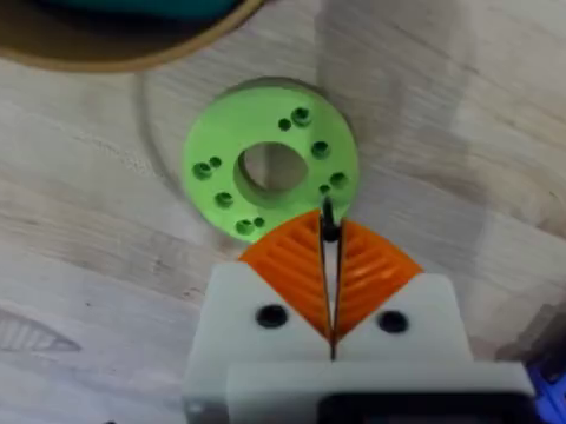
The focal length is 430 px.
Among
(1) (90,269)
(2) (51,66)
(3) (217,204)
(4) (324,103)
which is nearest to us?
(2) (51,66)

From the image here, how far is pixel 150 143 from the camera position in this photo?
0.773 feet

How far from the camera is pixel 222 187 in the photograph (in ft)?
0.728

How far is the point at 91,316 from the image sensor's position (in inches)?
11.80

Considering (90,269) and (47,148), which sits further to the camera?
(90,269)

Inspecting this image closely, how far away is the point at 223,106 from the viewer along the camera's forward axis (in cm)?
20.2

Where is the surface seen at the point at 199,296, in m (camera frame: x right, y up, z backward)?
(-0.053, -0.055, -0.285)

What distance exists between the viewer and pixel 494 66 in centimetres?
20.3

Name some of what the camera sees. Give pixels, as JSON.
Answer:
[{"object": "thin dark screw", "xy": [328, 226]}]

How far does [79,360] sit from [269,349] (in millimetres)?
247

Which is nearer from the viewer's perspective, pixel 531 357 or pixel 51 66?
pixel 51 66

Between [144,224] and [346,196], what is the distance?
0.397 feet

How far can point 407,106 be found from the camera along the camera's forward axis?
216 mm

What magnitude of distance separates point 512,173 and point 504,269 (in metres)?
0.066

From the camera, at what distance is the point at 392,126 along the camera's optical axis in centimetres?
22.1

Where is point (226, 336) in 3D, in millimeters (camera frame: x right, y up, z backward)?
(-17, -39, -136)

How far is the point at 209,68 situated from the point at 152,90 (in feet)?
0.103

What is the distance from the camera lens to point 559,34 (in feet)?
0.634
